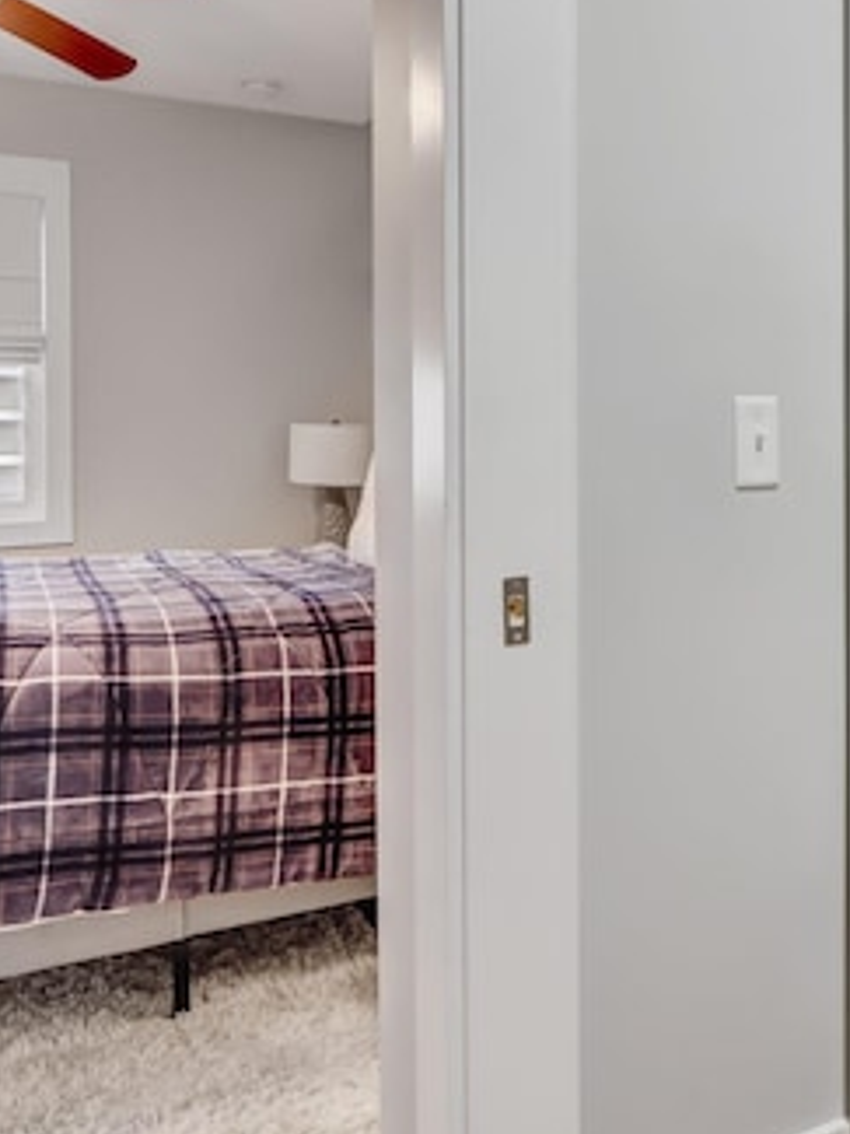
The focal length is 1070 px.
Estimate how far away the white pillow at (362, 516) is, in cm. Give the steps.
Edges: (369, 460), (364, 566)
Real size ≈ 30.5 cm
Apparent size = √((369 - 364)² + (566 - 460)²) = 106 px
Depth = focal length · real size / apparent size = 1070 · 30.5 / 106 = 307.9 cm
